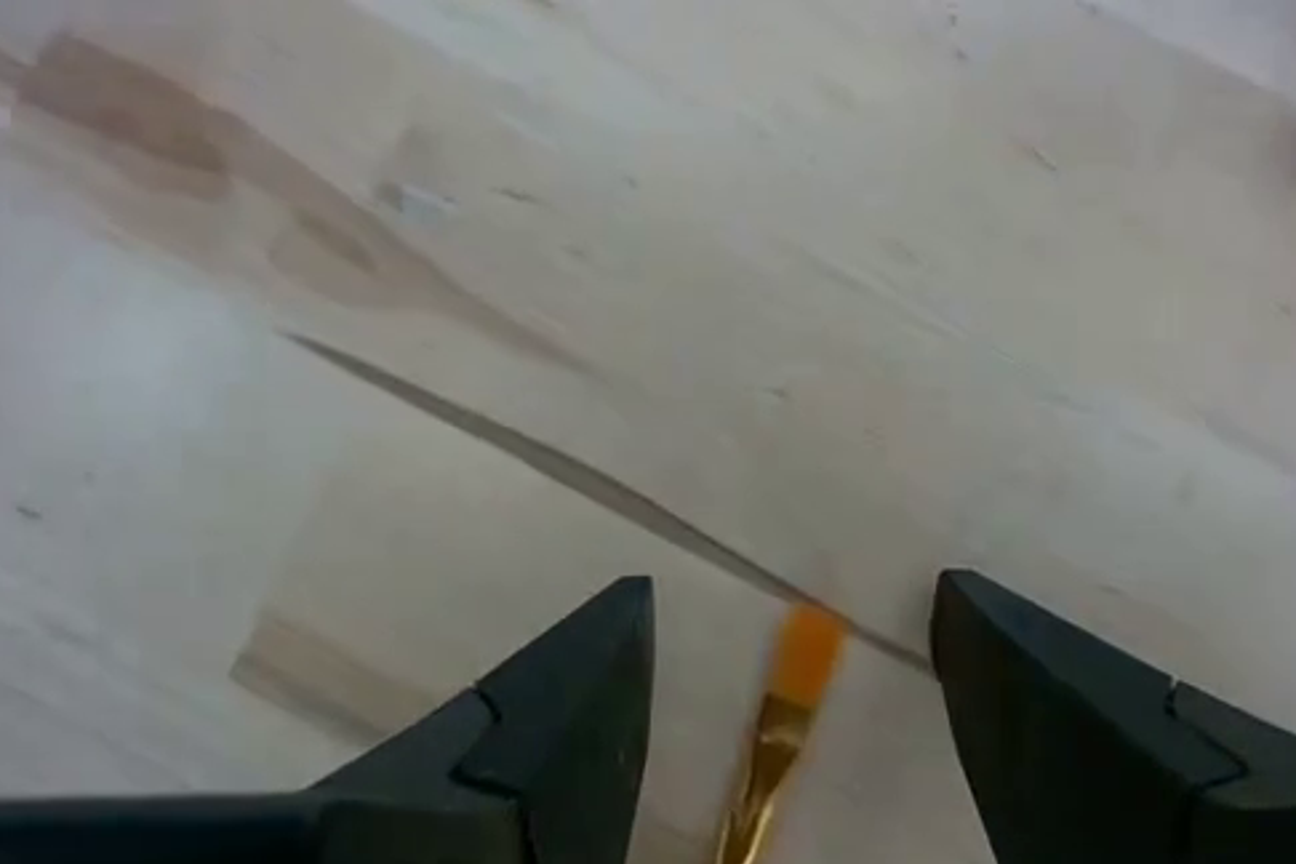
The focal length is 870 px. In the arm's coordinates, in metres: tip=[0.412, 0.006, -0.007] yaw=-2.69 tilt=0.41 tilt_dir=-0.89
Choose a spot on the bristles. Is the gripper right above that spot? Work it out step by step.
Bristles: at (806, 657)
Going straight down, the gripper lands at: (818, 619)
Offset right in the picture: about -0.001 m
Offset up in the picture: about -0.005 m
Picture right, in the arm's axes = (cos(yaw), sin(yaw)) = (cos(-2.69), sin(-2.69)) = (-0.900, -0.436)
Picture up, in the arm's axes = (-sin(yaw), cos(yaw)) = (0.436, -0.900)
Move = offset right * picture right + offset up * picture up = -0.001 * (-0.900, -0.436) + (-0.005) * (0.436, -0.900) = (-0.001, 0.005) m
Goal = tip + move = (0.412, 0.006) + (-0.001, 0.005) = (0.411, 0.011) m
Distance to move = sqrt((-0.001)^2 + 0.005^2) = 0.005 m
Lined up (within 0.02 m)? 0.005 < 0.02, so yes
